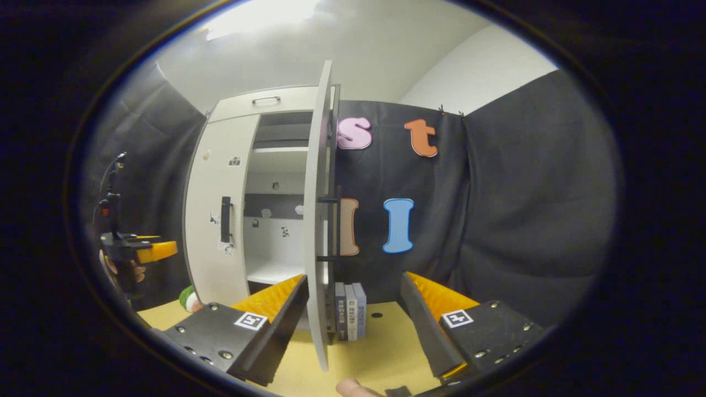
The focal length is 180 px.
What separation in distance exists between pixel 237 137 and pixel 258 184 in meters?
0.317

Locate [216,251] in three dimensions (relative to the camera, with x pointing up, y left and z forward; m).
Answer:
(-0.163, 0.412, 0.391)

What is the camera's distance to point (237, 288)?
0.393 metres

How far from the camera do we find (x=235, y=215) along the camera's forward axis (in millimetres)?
419

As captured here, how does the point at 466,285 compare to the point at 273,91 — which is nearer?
the point at 273,91

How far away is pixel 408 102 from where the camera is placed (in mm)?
1728

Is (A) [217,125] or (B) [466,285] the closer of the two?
(A) [217,125]

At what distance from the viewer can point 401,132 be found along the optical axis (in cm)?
88.0

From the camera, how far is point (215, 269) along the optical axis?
38.2cm

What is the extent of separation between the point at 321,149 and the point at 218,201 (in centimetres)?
39.2

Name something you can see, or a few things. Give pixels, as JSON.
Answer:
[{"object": "yellow wooden worktop", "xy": [380, 342]}]

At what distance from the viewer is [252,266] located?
59.5 cm

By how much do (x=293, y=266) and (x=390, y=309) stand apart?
581 mm

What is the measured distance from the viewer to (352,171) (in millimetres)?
849

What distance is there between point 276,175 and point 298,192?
0.461 feet

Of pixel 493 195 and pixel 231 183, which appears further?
pixel 493 195

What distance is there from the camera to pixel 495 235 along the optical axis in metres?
0.641

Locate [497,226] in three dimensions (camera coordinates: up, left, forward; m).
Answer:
(-0.131, -0.689, 0.639)
